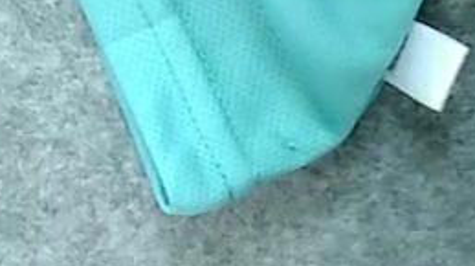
the small white label observed depth: 16 cm
